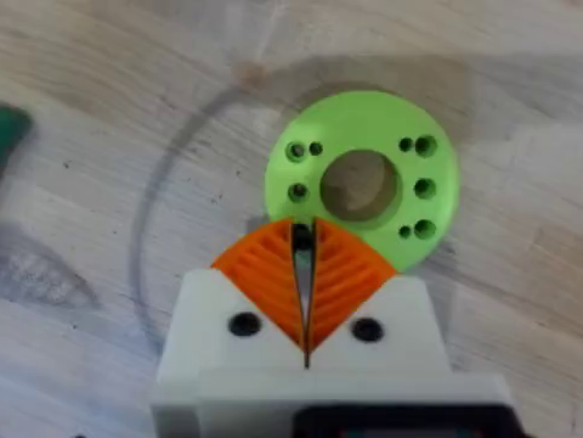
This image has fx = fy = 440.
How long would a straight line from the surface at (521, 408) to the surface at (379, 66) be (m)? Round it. 0.20 m
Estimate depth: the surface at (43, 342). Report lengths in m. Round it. 0.25 m
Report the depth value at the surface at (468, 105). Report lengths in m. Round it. 0.21 m
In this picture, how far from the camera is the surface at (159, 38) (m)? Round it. 0.21 m
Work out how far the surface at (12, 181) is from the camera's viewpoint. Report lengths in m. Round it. 0.23 m
